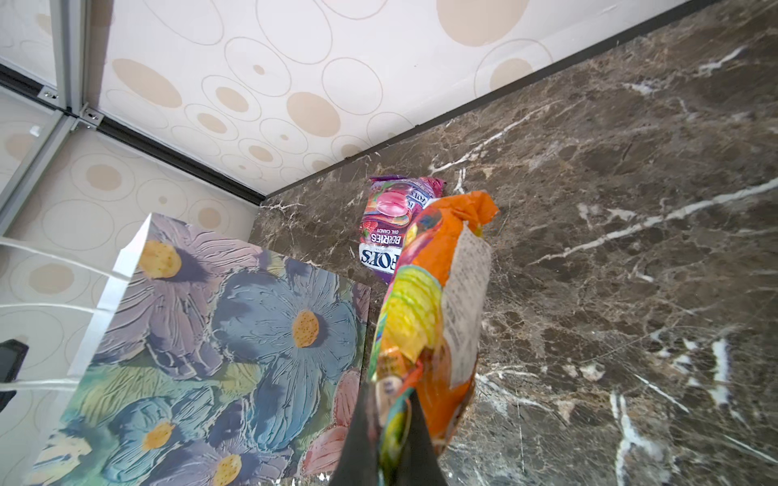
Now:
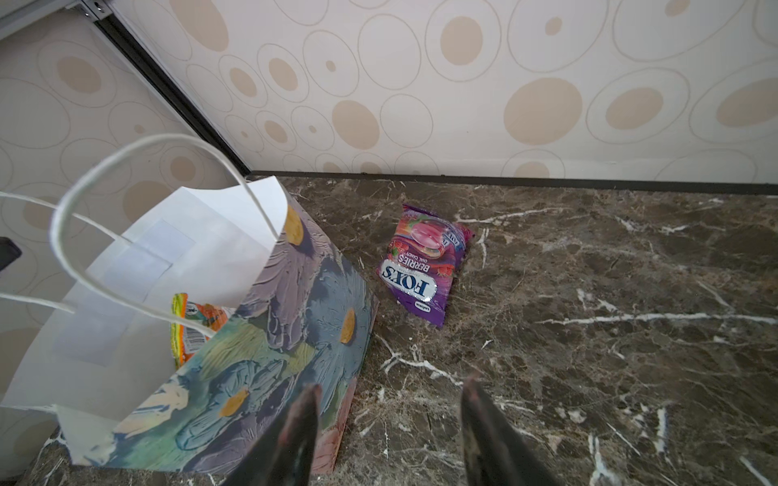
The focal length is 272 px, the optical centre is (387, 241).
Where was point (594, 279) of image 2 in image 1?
[600, 183]
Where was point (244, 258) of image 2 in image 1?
hidden
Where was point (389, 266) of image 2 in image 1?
[365, 250]
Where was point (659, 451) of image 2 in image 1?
[720, 403]
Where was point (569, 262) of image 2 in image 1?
[564, 172]
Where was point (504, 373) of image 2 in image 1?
[498, 335]
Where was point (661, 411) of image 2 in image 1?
[719, 344]
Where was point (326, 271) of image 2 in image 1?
[239, 286]
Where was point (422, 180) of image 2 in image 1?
[396, 140]
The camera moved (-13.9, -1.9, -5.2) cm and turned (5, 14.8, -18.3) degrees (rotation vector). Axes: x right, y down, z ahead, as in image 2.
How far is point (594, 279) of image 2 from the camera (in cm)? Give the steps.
Same point in image 1: (600, 183)
Lens distortion: small
Without the rotation = (600, 183) rotated by (-5, -14.8, 18.3) degrees = (507, 263)
Parallax in x = 507 - 594 = -87 px
Pixels from centre = 507 - 387 = 120 px
Depth = (focal length * move right - pixels from centre * move ahead) / parallax = (272 * (-13.9) - 120 * (-5.2)) / (-87) = (-3780.8 - (-624)) / (-87) = -3156.8 / (-87) = 36.3 cm
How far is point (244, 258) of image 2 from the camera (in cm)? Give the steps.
Same point in image 1: hidden, so can't triangulate
Estimated depth ≈ 33.2 cm
